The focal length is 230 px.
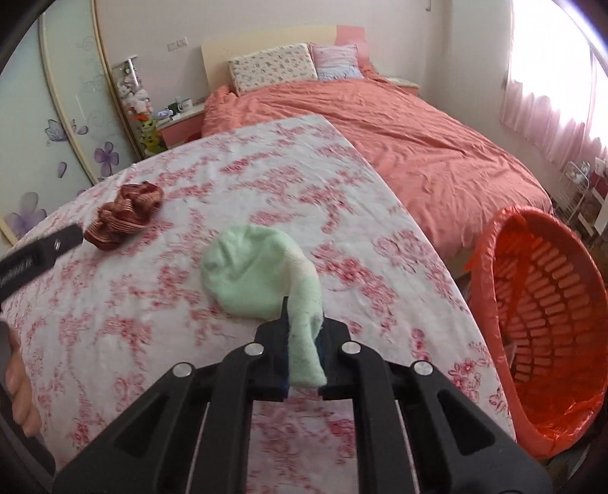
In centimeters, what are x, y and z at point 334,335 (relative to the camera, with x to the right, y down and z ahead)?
(1.3, 3.4, 8.7)

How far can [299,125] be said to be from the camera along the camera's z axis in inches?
12.07

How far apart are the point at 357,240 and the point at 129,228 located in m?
0.198

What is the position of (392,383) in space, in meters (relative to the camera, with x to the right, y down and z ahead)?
(0.030, 0.045, 0.064)

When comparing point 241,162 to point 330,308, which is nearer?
point 330,308

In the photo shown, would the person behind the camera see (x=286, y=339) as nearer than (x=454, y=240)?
Yes

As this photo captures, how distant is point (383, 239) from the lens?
161 mm

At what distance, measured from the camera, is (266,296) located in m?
0.129

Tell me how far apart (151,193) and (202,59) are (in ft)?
6.753

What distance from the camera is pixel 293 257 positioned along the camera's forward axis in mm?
131

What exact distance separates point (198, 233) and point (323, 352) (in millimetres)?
147

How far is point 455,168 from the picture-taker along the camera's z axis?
0.634 meters

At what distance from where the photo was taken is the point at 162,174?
0.847 ft

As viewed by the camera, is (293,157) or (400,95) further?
(400,95)

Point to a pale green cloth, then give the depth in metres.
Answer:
(261,273), 0.136 metres

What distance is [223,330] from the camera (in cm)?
12.7

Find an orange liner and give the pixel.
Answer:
(546, 323)

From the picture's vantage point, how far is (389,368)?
0.069 metres

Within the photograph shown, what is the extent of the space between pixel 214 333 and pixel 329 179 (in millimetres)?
162
